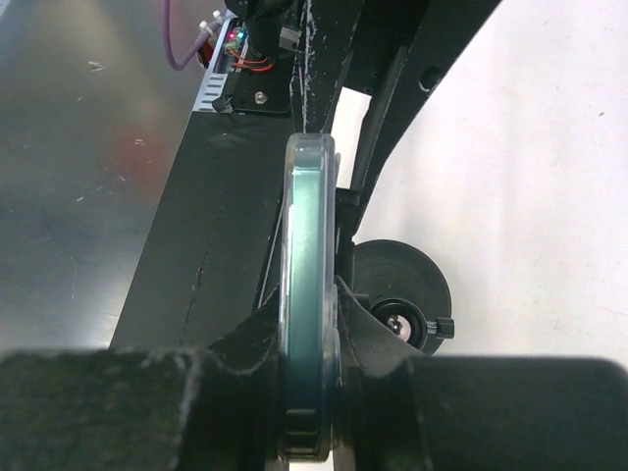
- The spot at pixel x=585, y=170 and the spot at pixel x=498, y=421: which of them is farther from the lens?
- The spot at pixel x=585, y=170
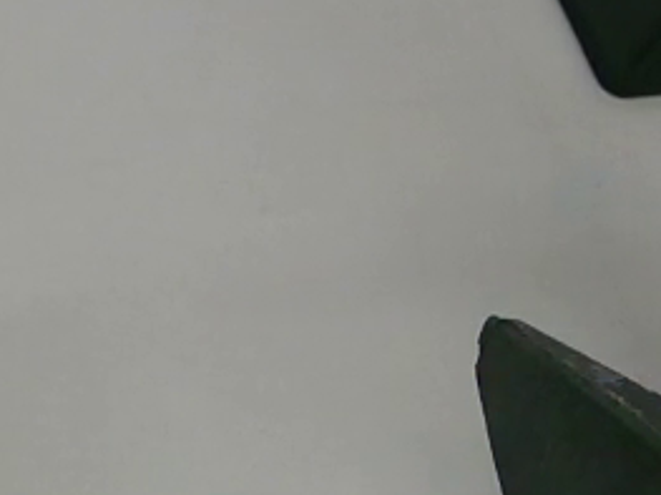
- The spot at pixel x=601, y=468 and the spot at pixel x=627, y=76: which of them is farther from the lens?
- The spot at pixel x=627, y=76
